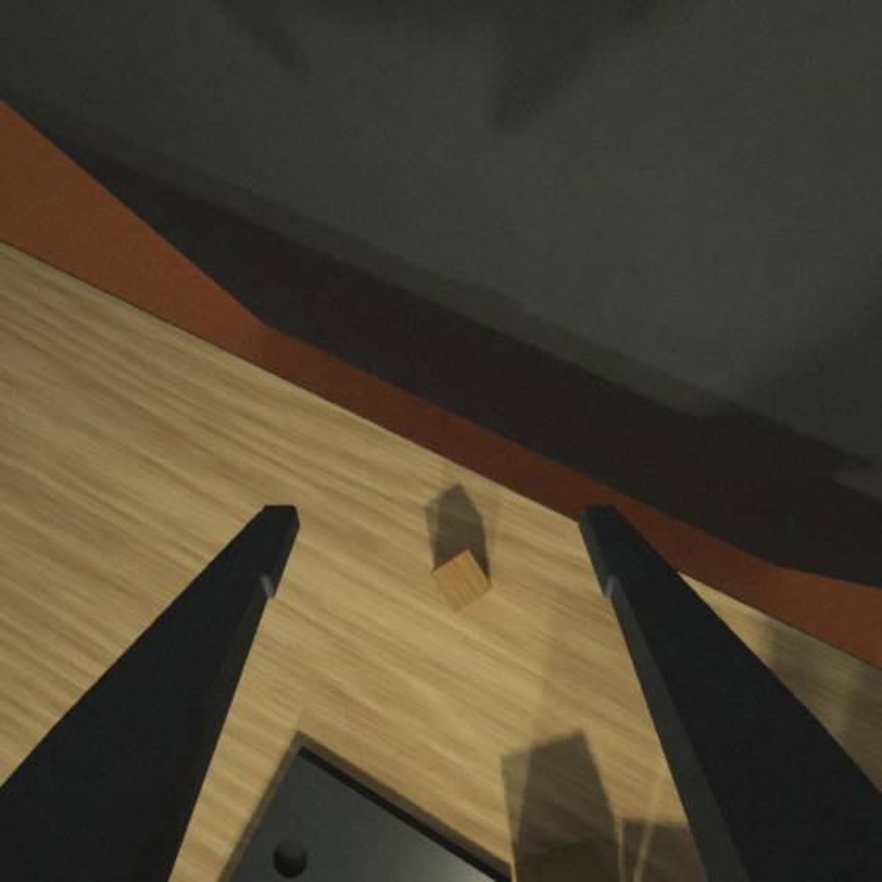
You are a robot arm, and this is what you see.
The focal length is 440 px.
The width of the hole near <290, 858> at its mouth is 2.3 cm.
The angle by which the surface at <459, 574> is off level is 0 degrees.
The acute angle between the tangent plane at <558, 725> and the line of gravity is 90 degrees.
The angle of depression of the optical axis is 82 degrees.
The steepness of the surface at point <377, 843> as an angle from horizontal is 0 degrees.
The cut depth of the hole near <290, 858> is 0.7 cm.
